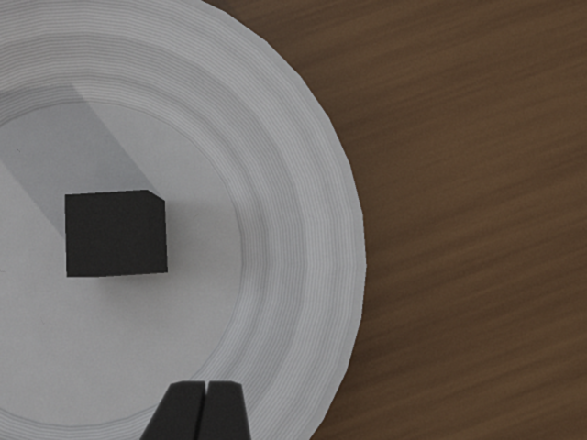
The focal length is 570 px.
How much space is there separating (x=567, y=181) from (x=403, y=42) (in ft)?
0.283

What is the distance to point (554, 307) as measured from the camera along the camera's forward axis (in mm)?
222

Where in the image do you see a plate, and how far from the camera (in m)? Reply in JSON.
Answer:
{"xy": [226, 215], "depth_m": 0.220}

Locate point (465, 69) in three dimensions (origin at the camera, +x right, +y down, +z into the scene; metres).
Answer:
(0.070, -0.061, 0.231)

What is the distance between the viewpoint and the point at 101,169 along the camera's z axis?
22.1 cm

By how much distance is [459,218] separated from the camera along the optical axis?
8.86 inches

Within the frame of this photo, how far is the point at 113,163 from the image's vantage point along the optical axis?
0.221m

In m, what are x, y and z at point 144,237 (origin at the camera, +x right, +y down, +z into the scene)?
(-0.050, 0.006, 0.191)

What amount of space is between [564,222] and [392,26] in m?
0.105

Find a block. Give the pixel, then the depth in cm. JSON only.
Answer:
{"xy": [115, 234], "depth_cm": 19.1}

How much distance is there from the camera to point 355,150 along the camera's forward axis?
227mm

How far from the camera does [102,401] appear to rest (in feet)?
0.697

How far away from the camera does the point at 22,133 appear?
0.222m

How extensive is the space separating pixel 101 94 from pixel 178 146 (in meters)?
0.036

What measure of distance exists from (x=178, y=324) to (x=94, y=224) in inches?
2.01

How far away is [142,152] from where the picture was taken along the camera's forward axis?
0.222 metres
